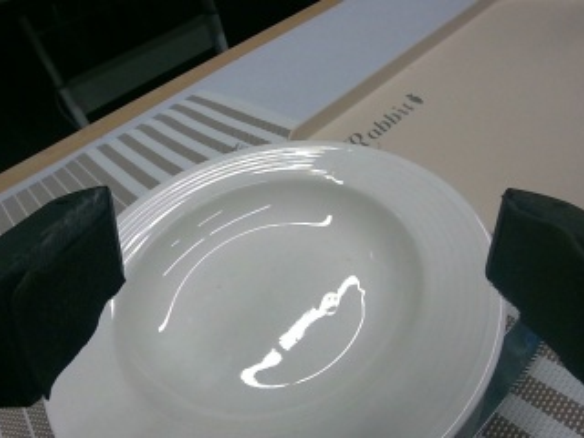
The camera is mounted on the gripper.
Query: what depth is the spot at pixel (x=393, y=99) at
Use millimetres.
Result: 351 millimetres
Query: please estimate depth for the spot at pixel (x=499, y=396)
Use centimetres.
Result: 16.2 centimetres
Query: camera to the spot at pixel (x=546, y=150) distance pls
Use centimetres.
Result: 26.2 centimetres
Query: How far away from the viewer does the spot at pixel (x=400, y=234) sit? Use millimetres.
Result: 205 millimetres
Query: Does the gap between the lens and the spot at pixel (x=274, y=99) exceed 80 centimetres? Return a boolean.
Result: false
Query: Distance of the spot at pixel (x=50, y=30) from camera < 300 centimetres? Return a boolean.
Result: true
